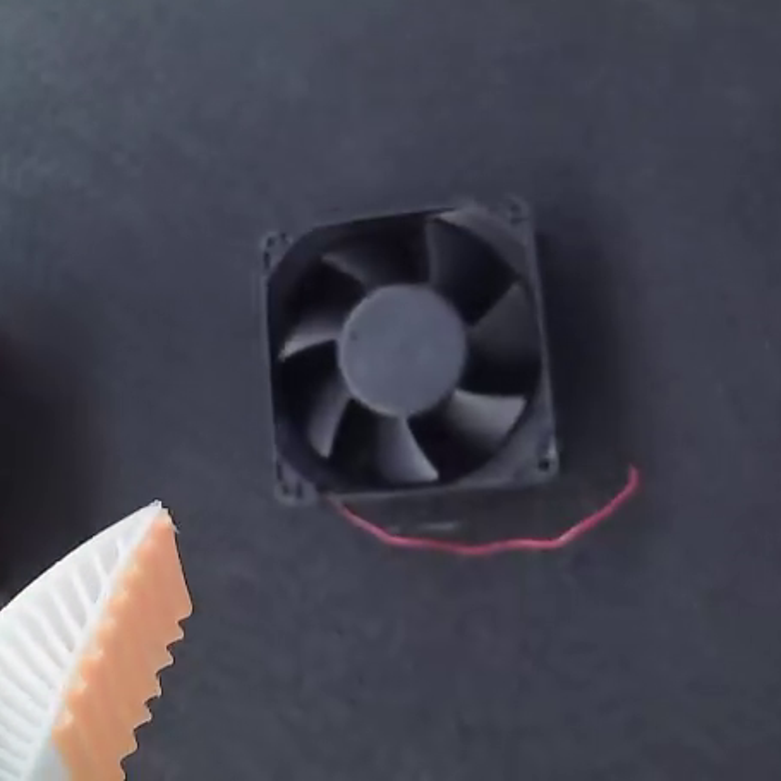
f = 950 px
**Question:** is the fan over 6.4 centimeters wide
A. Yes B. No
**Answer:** A

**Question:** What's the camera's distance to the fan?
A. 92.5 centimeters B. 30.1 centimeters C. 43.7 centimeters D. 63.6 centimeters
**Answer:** B

